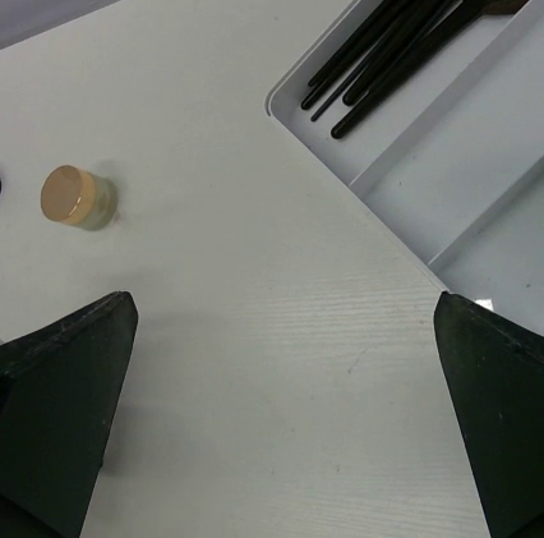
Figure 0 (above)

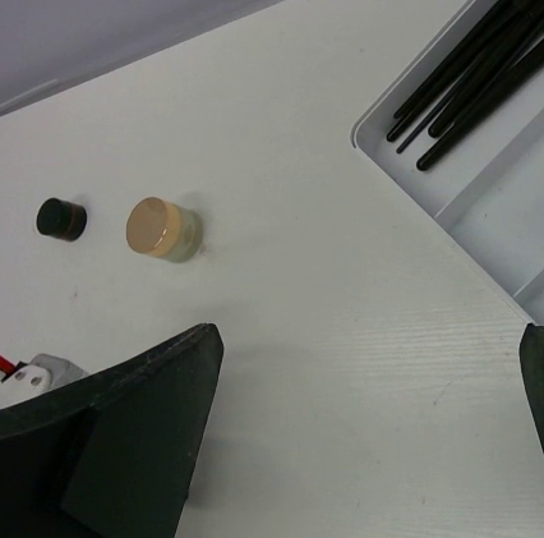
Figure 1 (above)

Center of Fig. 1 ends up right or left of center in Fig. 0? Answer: left
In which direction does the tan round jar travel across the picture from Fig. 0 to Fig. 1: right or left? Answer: right
